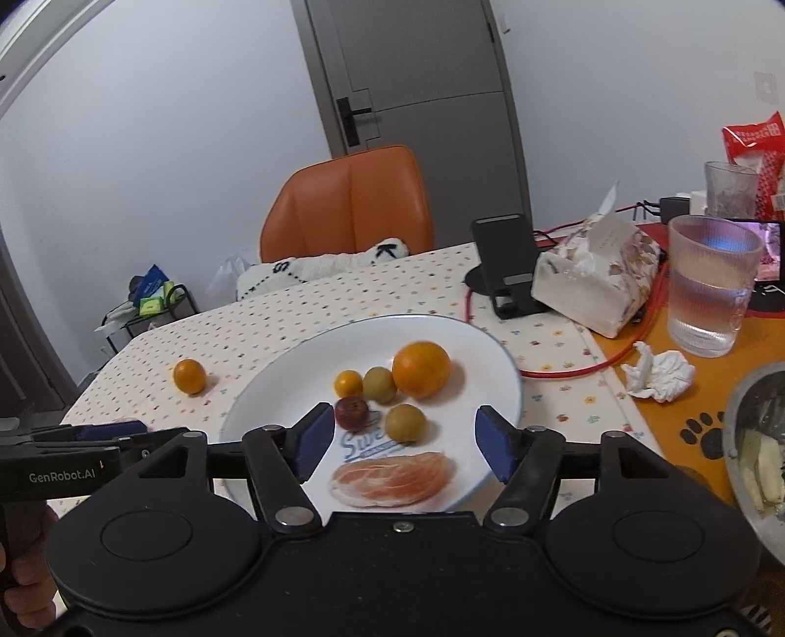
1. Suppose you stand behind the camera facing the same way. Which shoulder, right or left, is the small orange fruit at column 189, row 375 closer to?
left
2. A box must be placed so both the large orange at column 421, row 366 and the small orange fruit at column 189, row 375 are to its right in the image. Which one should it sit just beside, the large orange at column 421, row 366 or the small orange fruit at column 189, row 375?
the small orange fruit
